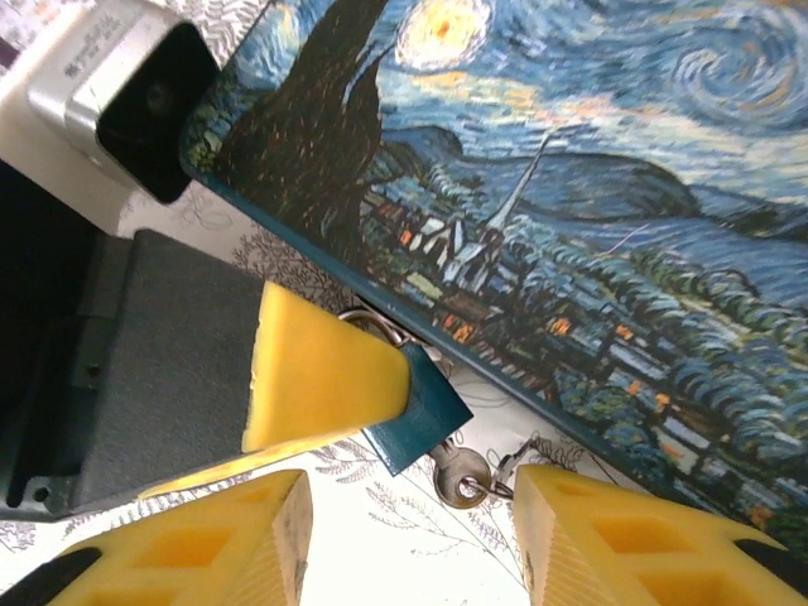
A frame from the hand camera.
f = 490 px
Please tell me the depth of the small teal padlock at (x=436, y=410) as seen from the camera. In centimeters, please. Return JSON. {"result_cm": 11.7}
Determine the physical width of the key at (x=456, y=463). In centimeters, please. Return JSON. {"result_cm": 1.3}
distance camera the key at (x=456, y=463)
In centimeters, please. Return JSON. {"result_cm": 11.7}
